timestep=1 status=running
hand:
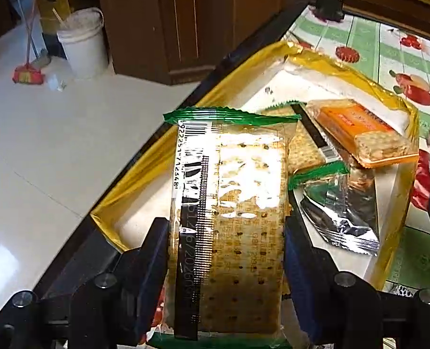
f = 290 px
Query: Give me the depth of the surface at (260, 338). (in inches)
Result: 3.7
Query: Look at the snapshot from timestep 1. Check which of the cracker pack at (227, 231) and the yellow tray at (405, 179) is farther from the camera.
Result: yellow tray
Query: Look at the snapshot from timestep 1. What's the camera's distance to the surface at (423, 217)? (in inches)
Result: 8.8
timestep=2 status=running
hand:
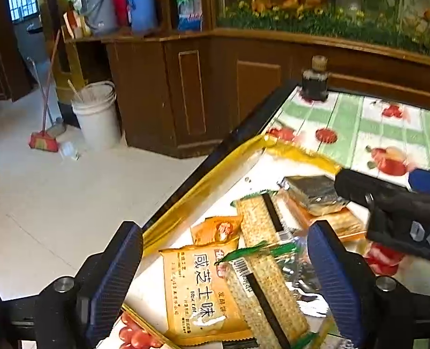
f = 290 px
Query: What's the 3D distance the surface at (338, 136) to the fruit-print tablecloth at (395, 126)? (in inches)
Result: 5.5
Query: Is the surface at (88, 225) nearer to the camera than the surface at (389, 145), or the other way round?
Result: surface at (389, 145)
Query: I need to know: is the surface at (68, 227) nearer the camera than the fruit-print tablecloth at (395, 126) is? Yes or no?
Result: No.
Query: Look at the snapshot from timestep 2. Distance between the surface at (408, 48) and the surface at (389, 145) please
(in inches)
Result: 34.9
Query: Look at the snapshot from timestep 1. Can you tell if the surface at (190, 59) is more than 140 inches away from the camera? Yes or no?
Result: No.
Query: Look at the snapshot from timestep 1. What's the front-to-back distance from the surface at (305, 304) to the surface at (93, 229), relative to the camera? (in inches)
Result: 5.9
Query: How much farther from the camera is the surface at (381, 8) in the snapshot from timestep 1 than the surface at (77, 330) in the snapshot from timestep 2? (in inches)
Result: 33.0
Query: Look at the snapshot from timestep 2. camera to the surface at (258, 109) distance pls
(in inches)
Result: 23.1
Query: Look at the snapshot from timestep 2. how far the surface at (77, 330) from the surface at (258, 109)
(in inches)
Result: 22.2
